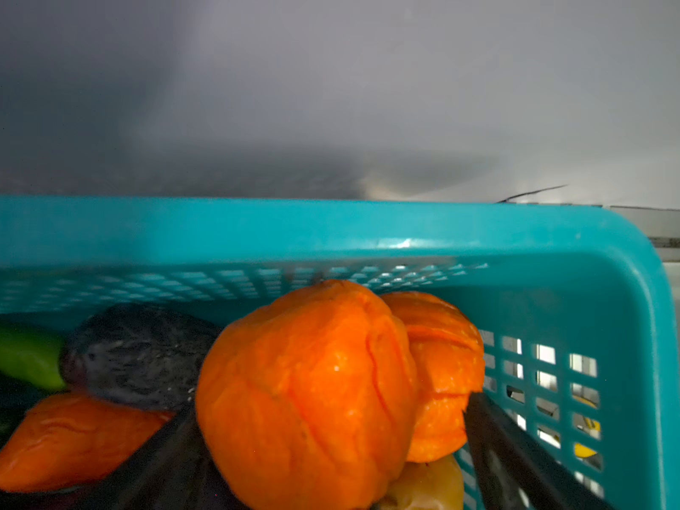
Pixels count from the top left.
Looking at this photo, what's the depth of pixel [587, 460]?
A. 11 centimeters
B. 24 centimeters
A
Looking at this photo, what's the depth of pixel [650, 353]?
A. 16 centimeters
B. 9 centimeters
B
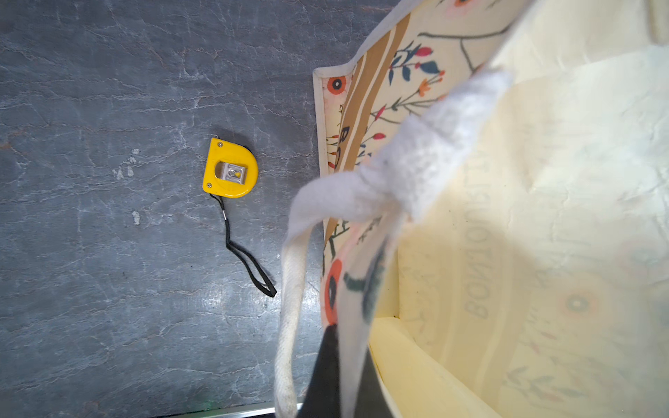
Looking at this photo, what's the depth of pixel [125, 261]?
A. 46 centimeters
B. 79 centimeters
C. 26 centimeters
C
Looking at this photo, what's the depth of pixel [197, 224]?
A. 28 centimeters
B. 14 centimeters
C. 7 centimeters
A
